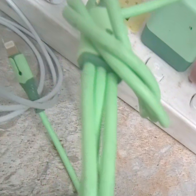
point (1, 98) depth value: 17.8 cm
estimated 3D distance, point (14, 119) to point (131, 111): 8.1 cm
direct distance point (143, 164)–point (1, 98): 10.1 cm
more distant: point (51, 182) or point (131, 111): point (131, 111)
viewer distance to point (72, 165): 16.6 cm
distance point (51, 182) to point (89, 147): 10.4 cm
